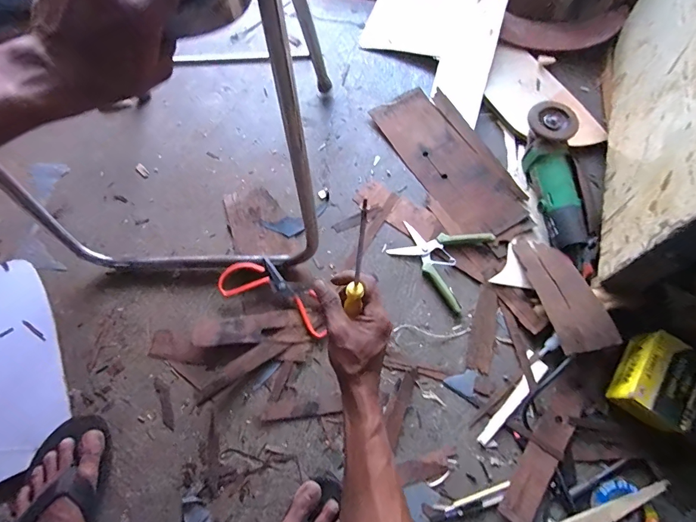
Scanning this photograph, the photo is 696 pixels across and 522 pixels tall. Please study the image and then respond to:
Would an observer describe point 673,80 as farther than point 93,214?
No

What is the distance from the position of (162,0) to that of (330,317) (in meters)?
0.317

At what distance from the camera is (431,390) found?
58.4 centimetres

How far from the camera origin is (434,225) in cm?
68.6

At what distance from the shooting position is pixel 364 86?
32.96 inches

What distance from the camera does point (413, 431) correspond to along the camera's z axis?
0.564m

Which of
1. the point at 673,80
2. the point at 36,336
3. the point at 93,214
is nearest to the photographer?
the point at 673,80

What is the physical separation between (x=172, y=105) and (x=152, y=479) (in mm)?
727

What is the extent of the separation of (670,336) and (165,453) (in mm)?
764

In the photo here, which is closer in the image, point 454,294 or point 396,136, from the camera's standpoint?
point 454,294

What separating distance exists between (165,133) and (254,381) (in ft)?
1.817

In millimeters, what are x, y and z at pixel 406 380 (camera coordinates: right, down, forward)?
(91, 186, 582)

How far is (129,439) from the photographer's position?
570mm

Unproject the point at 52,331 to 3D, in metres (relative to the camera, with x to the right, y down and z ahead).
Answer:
(-0.500, 0.118, 0.633)

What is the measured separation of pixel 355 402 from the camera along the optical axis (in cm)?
40.1

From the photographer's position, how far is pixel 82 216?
0.725 m

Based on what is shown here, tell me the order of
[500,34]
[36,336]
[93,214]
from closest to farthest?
1. [36,336]
2. [93,214]
3. [500,34]

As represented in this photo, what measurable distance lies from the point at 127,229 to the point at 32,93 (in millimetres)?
489

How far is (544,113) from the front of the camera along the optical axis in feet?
2.199

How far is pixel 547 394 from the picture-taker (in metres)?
0.570

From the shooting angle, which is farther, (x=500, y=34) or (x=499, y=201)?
(x=500, y=34)

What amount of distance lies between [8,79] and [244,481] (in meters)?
0.539

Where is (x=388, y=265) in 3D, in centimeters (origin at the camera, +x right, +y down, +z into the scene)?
(7.2, 0.8, 66.1)
